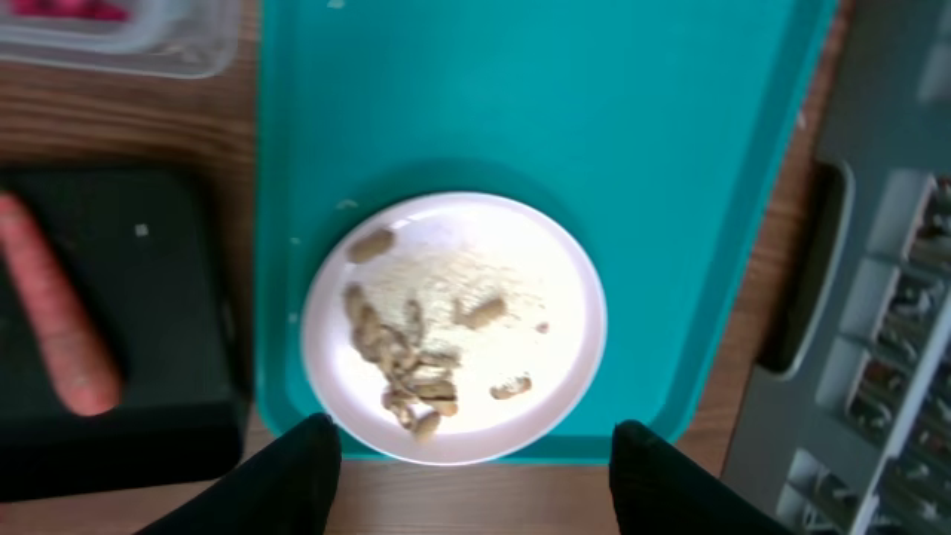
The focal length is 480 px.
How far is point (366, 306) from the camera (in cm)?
29.7
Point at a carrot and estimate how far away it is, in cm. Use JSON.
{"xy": [80, 366], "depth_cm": 26.1}
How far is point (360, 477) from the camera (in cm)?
34.9
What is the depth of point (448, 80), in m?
0.266
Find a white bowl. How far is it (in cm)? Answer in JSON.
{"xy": [440, 222], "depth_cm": 28.8}
